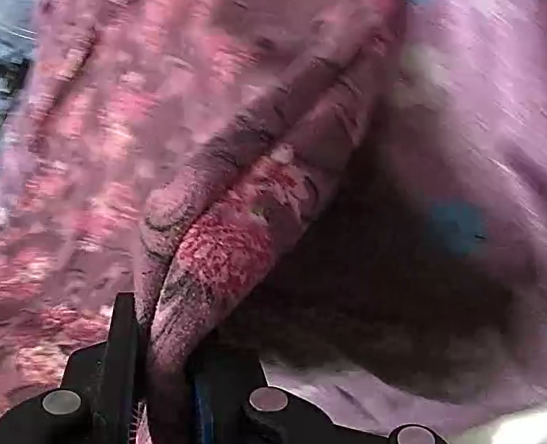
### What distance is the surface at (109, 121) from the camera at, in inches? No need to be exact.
13 in

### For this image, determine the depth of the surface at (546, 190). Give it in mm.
136 mm

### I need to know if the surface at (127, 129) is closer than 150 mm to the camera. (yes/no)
no

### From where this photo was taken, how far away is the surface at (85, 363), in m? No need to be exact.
0.09 m

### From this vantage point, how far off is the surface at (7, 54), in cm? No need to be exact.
66 cm

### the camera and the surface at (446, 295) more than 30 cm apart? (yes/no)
no

